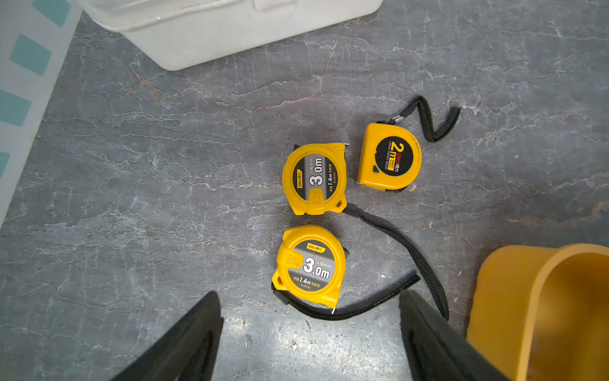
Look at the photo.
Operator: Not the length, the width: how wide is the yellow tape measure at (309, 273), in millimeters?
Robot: 58 millimeters
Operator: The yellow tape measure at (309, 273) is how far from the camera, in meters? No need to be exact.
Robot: 0.18 meters
